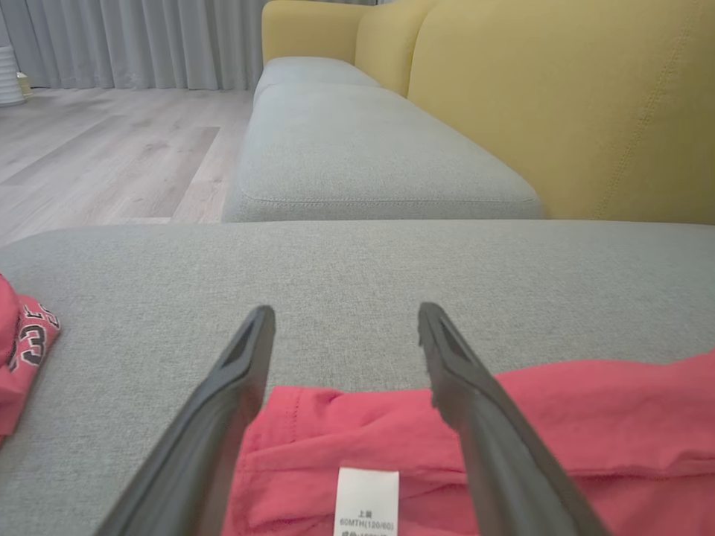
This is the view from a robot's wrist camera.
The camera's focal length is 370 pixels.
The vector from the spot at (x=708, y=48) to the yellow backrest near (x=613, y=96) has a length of 120 mm.
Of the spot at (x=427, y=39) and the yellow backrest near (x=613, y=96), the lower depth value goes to the yellow backrest near (x=613, y=96).
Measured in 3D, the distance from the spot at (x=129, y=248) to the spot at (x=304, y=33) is 2607 mm.
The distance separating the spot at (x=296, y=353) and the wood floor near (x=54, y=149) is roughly 2142 mm.
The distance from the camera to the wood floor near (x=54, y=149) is 1693 mm.
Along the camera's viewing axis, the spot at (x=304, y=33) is 2444 mm out.
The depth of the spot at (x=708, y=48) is 491 mm.
